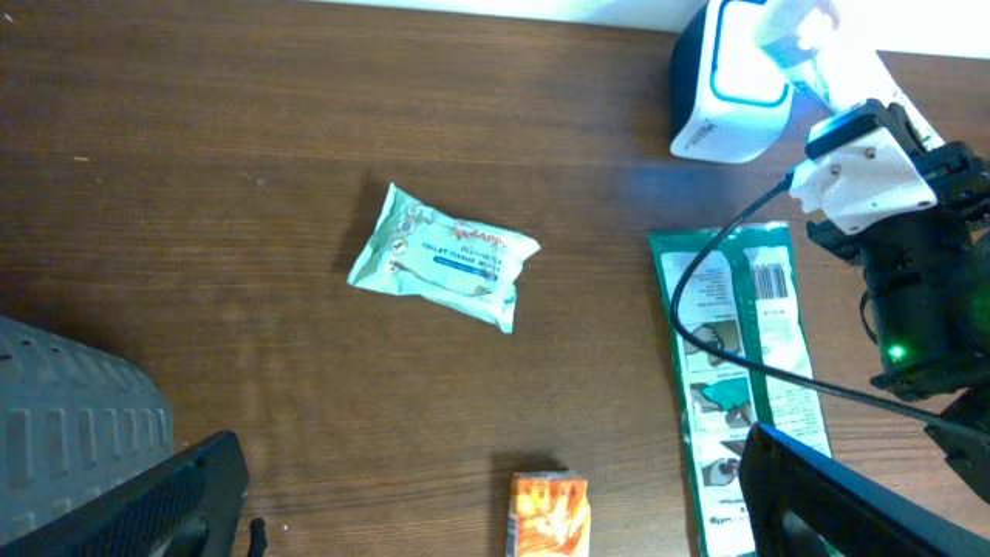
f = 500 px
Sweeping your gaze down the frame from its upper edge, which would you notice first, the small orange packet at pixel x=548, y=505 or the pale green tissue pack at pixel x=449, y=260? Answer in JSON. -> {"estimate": "the pale green tissue pack"}
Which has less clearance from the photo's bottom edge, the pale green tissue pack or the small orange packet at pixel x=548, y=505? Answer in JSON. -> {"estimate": "the small orange packet"}
